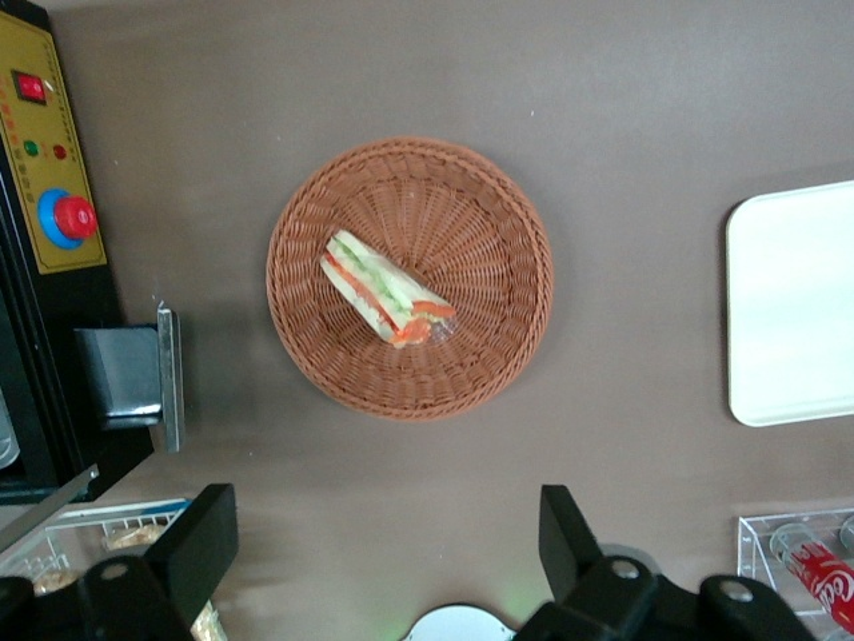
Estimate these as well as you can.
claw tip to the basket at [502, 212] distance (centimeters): 40.7
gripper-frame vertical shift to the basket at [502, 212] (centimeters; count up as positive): 10.6
